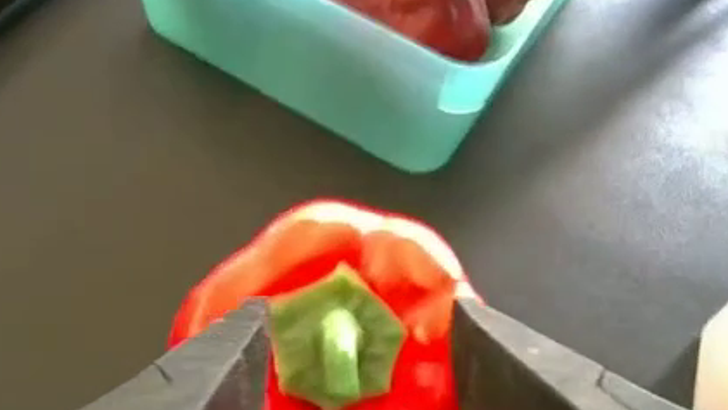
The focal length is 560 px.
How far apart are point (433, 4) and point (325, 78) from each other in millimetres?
53

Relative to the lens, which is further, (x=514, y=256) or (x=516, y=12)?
(x=516, y=12)

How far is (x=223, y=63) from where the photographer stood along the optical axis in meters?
0.260

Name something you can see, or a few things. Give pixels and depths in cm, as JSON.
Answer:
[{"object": "teal tray", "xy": [324, 56], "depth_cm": 22.3}]

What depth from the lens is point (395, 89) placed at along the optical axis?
21.4 cm

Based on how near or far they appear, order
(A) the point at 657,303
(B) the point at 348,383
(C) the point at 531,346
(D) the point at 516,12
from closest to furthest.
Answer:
(C) the point at 531,346 → (B) the point at 348,383 → (A) the point at 657,303 → (D) the point at 516,12

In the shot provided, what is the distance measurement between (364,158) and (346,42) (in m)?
0.054

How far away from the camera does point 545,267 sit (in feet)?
0.750

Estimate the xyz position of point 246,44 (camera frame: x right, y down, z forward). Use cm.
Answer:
(-5.2, -7.0, 24.4)

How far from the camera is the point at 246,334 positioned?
0.083 meters

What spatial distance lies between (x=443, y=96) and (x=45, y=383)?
0.165m

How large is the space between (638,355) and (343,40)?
6.27 inches

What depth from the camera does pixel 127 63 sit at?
25.7 cm

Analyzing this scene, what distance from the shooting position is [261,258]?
0.117 meters

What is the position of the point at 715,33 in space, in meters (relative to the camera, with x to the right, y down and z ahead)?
(0.206, -0.101, 0.354)

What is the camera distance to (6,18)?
0.256 metres

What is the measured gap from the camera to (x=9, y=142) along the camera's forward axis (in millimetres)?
217

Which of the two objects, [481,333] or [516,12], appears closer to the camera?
[481,333]
